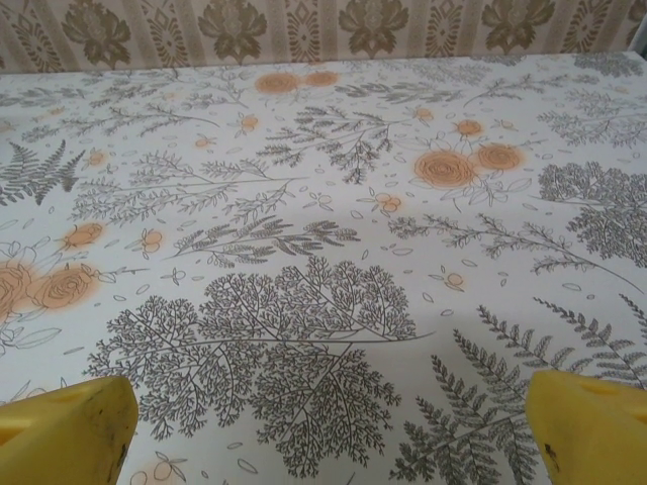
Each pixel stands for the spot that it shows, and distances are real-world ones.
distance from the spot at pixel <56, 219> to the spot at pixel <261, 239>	13.8cm.
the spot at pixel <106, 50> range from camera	41.7cm.
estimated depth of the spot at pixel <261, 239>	23.2cm.
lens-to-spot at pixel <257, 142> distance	29.8cm.
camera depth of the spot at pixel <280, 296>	20.5cm.
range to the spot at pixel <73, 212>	25.5cm.
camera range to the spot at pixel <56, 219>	25.1cm.
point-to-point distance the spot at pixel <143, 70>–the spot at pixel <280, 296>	31.5cm.
